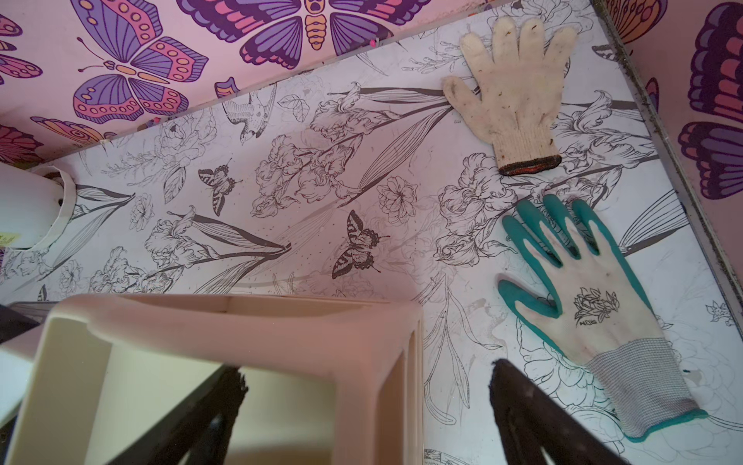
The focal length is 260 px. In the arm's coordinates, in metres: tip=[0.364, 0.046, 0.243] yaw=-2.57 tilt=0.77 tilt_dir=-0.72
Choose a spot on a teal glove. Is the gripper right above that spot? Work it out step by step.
Teal glove: pixel (600, 323)
Spot straight below the gripper: (417, 328)
Offset right in the picture ~ 0.181 m
Offset up in the picture ~ 0.010 m
Picture right, in the arm's axes = (cos(yaw), sin(yaw)) = (cos(-2.57), sin(-2.57)) = (-0.841, -0.541)
Picture up, in the arm's axes = (-sin(yaw), cos(yaw)) = (0.541, -0.841)
Move = offset right * picture right + offset up * picture up = 0.181 * (-0.841, -0.541) + 0.010 * (0.541, -0.841) = (-0.147, -0.106) m
Target = tip + move = (0.364, 0.046) + (-0.147, -0.106) = (0.217, -0.060) m
Length of the move = sqrt((-0.147)**2 + (-0.106)**2) = 0.181 m
Lined up (within 0.02 m)? 0.181 >= 0.02, so no
